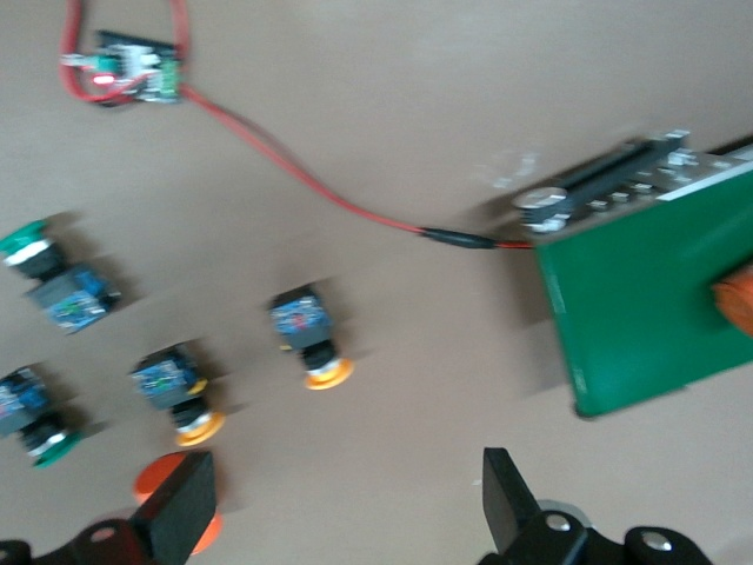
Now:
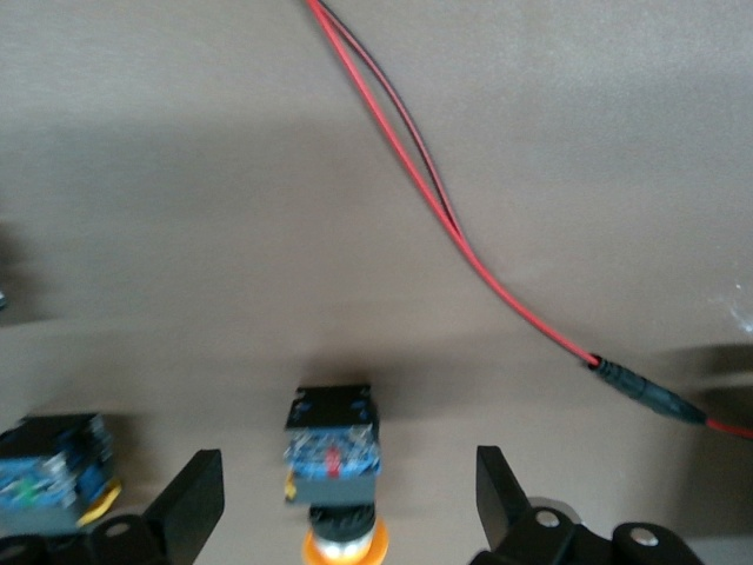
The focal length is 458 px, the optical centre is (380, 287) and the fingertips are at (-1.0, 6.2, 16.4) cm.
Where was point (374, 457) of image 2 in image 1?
[321, 313]
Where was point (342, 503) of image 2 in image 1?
[313, 343]
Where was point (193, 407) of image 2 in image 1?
[227, 324]
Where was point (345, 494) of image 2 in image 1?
[313, 338]
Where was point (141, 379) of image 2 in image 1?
[196, 316]
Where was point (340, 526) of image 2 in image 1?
[317, 357]
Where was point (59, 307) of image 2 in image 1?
[145, 290]
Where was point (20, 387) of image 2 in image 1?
[139, 339]
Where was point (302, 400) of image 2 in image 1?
[277, 299]
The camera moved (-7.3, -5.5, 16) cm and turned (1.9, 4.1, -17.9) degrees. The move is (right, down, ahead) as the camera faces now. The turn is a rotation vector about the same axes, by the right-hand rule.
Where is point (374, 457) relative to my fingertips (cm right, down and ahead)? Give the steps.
In image 1: (321, 313)
Lens distortion: small
With the camera's turn undone = (321, 313) rotated by (-1.9, -4.1, 17.9) degrees = (280, 304)
Shift in y = 304 - 457 = -153 px
Pixels from centre = 304 - 287 = 17 px
Depth = (focal length × move down - pixels from centre × move ahead) / shift = (458 × (-5.5) - 17 × 16) / (-153) = (-2519 - 272) / (-153) = -2791 / (-153) = 18.2 cm
Right of the camera = (x - centre x) × depth / focal length = (374 - 380) × 18.2 / 458 = -0.2 cm
Down from the camera = (y - centre y) × depth / focal length = (457 - 287) × 18.2 / 458 = 6.8 cm
Offset = (right, down, depth) - fingertips = (-0.2, 6.8, 18.2) - (-1.0, 6.2, 16.4) = (0.8, 0.6, 1.8) cm
Between the fingers? no
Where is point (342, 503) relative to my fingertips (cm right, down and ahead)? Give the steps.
In image 1: (313, 343)
Lens distortion: small
With the camera's turn undone = (313, 343) rotated by (-1.9, -4.1, 17.9) degrees = (263, 330)
Shift in y = 330 - 503 = -173 px
Pixels from centre = 330 - 287 = 43 px
Depth = (focal length × move down - pixels from centre × move ahead) / shift = (458 × (-5.5) - 43 × 16) / (-173) = (-2519 - 688) / (-173) = -3207 / (-173) = 18.5 cm
Right of the camera = (x - centre x) × depth / focal length = (342 - 380) × 18.5 / 458 = -1.5 cm
Down from the camera = (y - centre y) × depth / focal length = (503 - 287) × 18.5 / 458 = 8.7 cm
Offset = (right, down, depth) - fingertips = (-1.5, 8.7, 18.5) - (-1.0, 6.2, 16.4) = (-0.5, 2.5, 2.1) cm
Between the fingers? no
